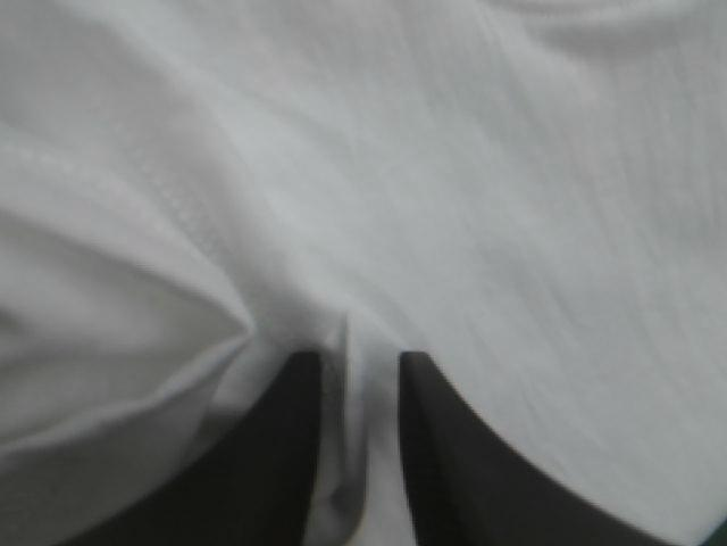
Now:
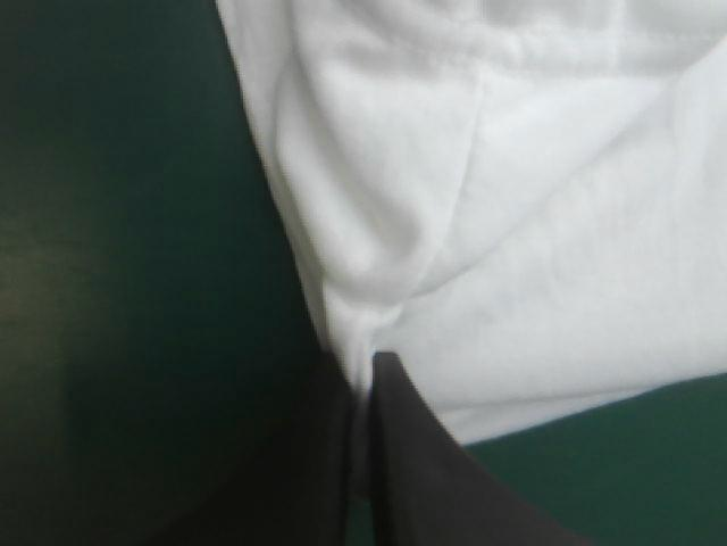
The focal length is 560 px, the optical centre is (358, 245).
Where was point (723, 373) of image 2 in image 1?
out of view
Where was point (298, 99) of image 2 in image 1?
out of view
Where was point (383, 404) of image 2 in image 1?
on the gripper
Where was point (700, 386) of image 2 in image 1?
out of view
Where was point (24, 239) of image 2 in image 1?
out of view
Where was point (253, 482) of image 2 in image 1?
on the gripper
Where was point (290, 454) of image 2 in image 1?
on the gripper
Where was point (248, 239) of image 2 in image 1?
out of view
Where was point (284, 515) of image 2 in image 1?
on the gripper
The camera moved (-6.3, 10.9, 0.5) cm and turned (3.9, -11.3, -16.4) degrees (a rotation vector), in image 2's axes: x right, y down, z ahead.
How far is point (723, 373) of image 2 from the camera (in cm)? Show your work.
In image 1: out of view, so can't triangulate
Estimated depth ≈ 13.5 cm
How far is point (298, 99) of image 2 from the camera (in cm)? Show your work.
In image 1: out of view, so can't triangulate
Estimated depth ≈ 11.5 cm
